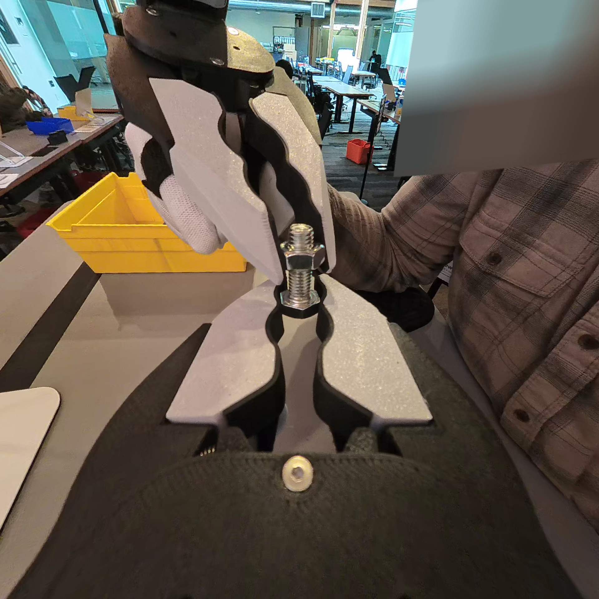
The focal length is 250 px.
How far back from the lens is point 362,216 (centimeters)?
Approx. 31.7 cm.
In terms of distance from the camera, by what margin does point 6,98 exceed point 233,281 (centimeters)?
Approx. 186.4 cm.
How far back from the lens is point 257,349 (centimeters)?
Approx. 8.2 cm.
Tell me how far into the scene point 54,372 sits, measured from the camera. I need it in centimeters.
Approx. 31.5 cm.
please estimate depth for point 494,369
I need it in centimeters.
Approx. 28.3 cm.
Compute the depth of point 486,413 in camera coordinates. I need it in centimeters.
Approx. 30.0 cm.
